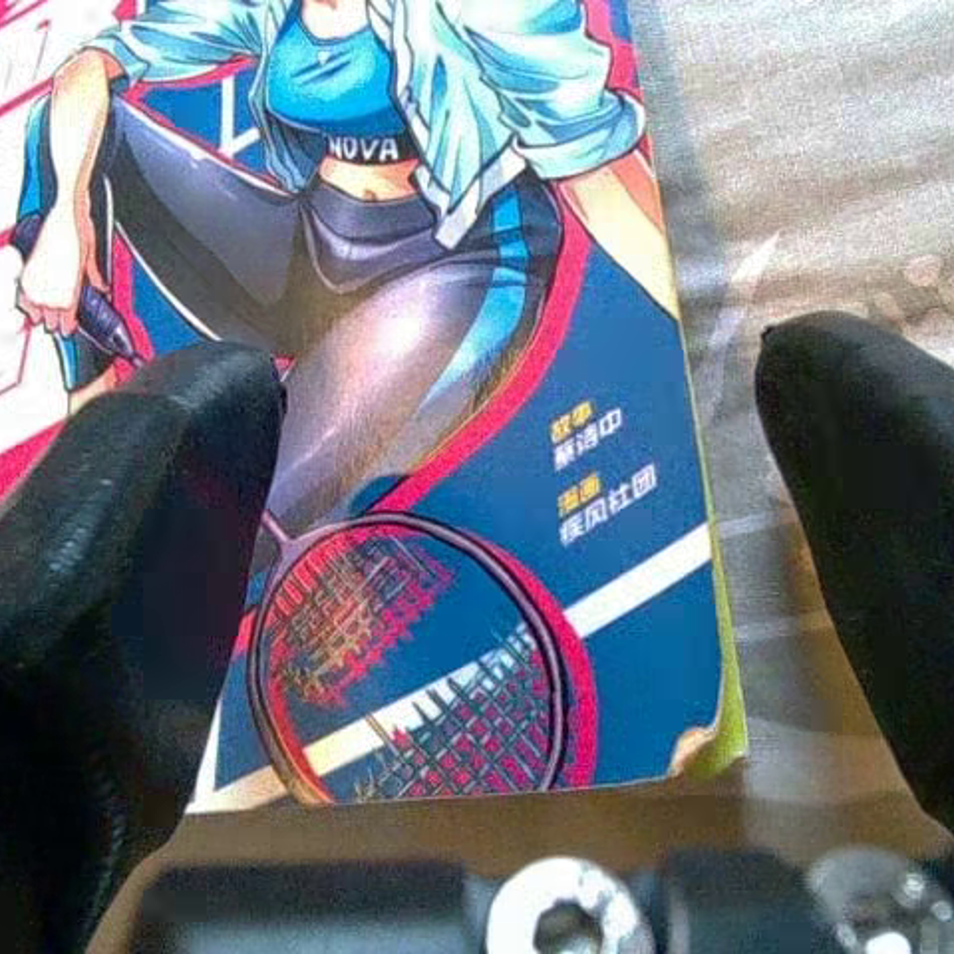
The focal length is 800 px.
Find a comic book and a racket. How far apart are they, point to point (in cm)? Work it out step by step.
Comic book: at (386, 193), depth: about 12.6 cm
Racket: at (408, 670), depth: about 10.1 cm
Offset across the image: about 6.9 cm
Depth offset = 12.6 - 10.1 = 2.5 cm
Total distance = sqrt(offset across the image^2 + depth offset^2) = sqrt(6.9^2 + 2.5^2) = 7.3 cm
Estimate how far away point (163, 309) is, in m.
0.131
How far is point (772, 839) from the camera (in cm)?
10.2
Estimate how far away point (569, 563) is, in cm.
9.8
